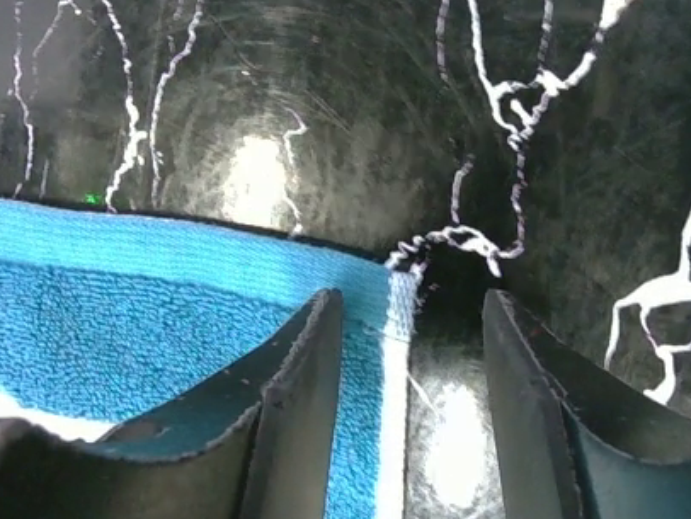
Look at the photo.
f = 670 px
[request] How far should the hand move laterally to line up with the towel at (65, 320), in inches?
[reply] Something like 3.4 inches left.
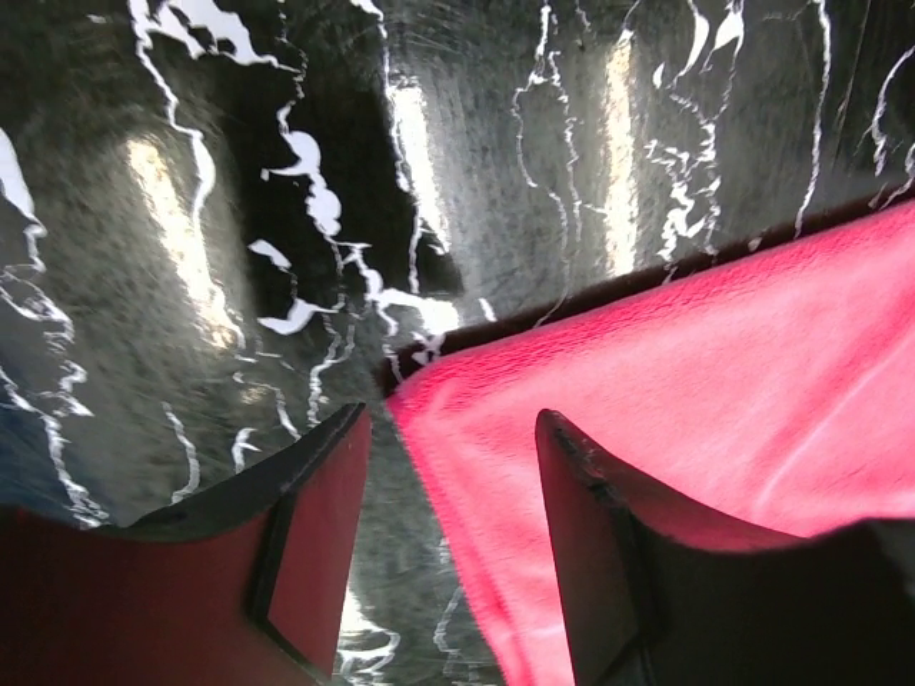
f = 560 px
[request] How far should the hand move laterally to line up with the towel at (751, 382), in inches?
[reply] Something like 4.8 inches right.
